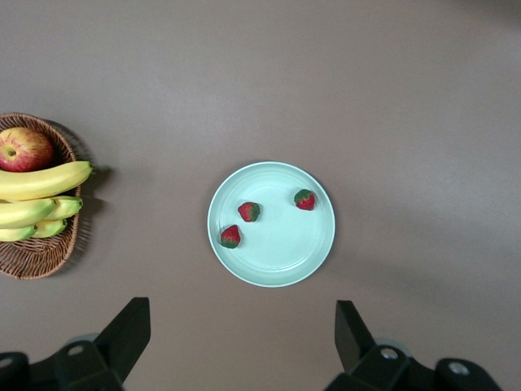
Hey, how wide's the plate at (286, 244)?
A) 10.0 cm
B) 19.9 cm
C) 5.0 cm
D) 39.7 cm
B
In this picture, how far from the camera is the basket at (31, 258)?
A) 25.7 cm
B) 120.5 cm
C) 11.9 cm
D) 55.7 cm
D
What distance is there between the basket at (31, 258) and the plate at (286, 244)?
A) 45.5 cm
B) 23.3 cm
A
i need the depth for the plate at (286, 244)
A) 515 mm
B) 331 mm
A
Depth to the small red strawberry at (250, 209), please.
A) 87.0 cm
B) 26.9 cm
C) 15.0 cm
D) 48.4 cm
D
